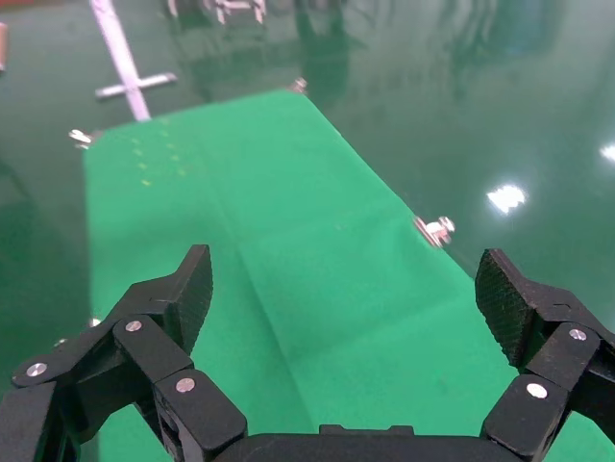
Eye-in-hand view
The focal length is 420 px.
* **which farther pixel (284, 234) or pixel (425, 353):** pixel (284, 234)
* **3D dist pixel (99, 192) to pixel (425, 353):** 762mm
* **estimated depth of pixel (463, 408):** 516mm
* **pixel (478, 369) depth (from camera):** 546mm
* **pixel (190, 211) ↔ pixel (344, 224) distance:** 316mm
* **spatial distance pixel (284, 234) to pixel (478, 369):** 390mm
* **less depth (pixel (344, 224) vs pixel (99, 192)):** pixel (344, 224)
